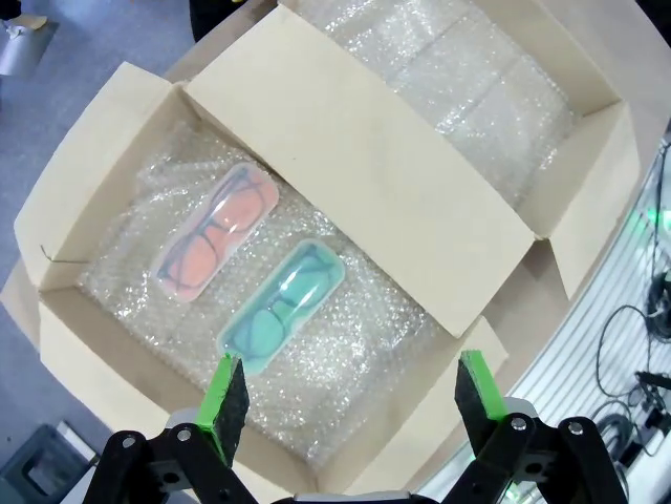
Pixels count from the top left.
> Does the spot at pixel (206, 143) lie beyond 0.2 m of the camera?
yep
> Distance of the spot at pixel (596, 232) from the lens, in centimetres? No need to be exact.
about 36 cm
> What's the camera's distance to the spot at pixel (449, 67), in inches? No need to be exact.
about 17 in
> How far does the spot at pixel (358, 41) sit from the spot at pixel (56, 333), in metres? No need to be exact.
about 0.47 m
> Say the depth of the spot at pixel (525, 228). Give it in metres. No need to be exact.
about 0.34 m
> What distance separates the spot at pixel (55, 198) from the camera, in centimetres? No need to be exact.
about 31 cm
